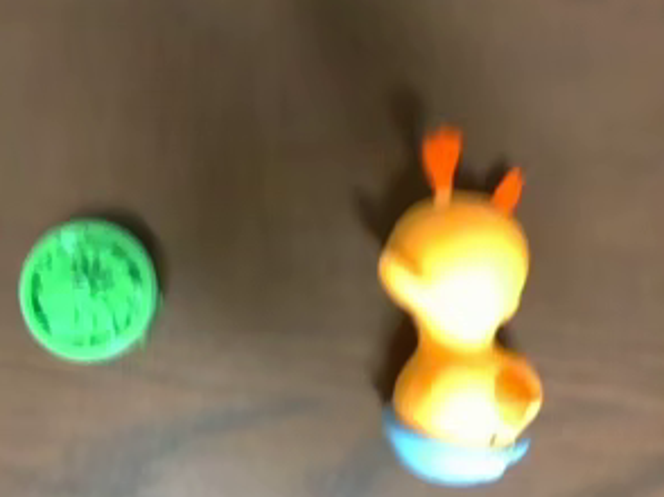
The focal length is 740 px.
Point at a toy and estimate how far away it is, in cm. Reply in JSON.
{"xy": [459, 414], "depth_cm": 25.2}
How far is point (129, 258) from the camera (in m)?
0.28
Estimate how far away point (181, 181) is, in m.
0.31
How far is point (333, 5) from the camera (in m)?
0.32
